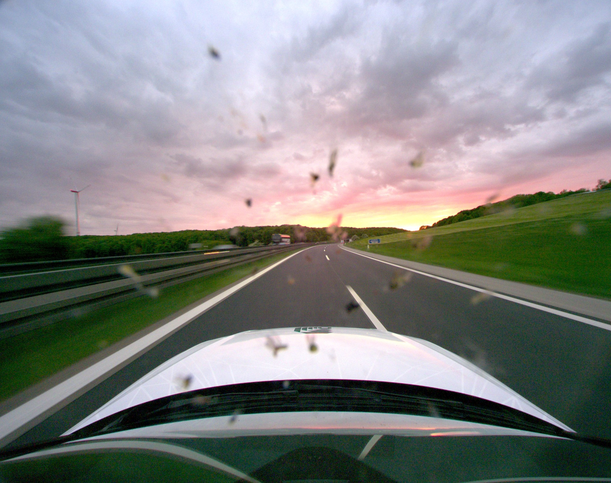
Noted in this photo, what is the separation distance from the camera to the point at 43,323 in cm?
307

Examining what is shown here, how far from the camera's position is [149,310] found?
15.6 ft

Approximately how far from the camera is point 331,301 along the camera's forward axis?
581cm

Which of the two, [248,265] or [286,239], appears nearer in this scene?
[248,265]

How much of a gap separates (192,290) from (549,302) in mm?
9366

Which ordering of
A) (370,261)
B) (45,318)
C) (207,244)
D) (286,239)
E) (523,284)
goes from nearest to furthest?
(45,318) < (523,284) < (370,261) < (207,244) < (286,239)

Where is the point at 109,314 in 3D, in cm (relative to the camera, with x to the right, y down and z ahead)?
(-391, 143, 447)

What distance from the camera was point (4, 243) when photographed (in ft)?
53.9

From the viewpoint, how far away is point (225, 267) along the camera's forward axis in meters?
9.52

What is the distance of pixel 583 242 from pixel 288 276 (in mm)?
27072

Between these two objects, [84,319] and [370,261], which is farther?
[370,261]

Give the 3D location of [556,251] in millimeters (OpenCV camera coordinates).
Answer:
(19039, 888, 17644)

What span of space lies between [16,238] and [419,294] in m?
26.7

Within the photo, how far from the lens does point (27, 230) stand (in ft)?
60.4

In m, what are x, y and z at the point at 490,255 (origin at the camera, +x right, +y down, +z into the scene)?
(15.02, 1.22, 19.04)

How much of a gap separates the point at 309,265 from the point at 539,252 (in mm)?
18396

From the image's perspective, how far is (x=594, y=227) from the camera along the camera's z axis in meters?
28.5

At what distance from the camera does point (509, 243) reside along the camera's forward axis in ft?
87.5

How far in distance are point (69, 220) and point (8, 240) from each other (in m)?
4.46

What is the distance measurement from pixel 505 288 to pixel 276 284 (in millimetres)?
7315

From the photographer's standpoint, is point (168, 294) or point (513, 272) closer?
point (168, 294)

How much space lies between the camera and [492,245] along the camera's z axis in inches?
1053

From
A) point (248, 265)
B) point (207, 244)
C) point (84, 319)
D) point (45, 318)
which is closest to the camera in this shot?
point (45, 318)
